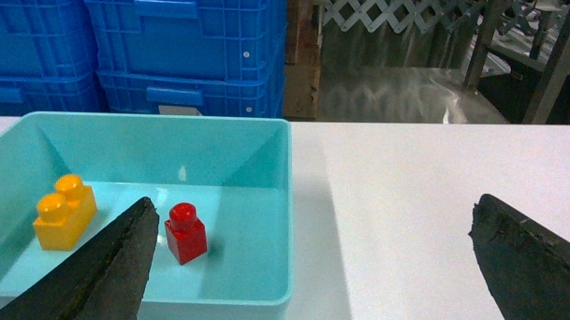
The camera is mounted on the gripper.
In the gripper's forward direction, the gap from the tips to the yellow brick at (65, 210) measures 19.9cm.
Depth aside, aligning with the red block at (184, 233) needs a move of 10.0cm left and 21.6cm down.
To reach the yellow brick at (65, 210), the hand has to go left.
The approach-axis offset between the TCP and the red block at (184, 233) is 18.1cm.
